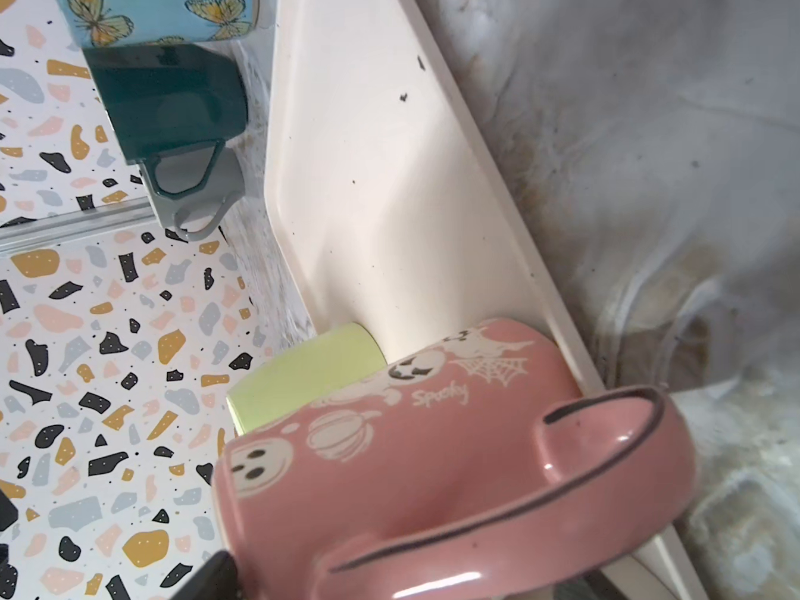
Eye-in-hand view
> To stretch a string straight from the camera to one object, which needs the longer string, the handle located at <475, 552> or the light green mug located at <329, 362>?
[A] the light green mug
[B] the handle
[A] the light green mug
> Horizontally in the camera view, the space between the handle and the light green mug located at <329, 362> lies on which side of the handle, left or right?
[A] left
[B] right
[A] left
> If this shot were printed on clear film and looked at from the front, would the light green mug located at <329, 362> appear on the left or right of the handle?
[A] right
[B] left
[B] left
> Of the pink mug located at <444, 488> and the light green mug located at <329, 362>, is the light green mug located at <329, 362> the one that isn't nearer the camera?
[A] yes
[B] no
[A] yes
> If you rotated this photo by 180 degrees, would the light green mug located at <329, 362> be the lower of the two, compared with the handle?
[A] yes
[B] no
[A] yes
